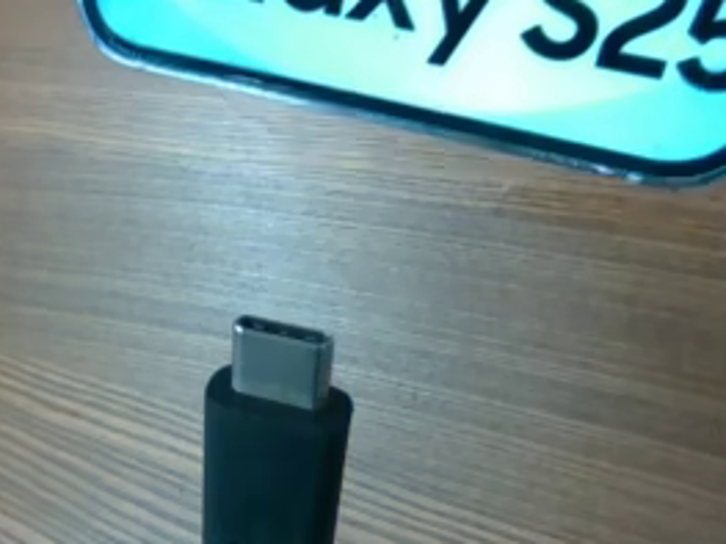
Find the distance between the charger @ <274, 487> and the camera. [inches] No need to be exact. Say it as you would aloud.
three inches

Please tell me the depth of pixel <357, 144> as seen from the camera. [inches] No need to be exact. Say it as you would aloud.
seventeen inches

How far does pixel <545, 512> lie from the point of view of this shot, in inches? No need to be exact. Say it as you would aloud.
fourteen inches

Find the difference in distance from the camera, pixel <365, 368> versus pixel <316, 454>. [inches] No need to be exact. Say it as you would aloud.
thirteen inches

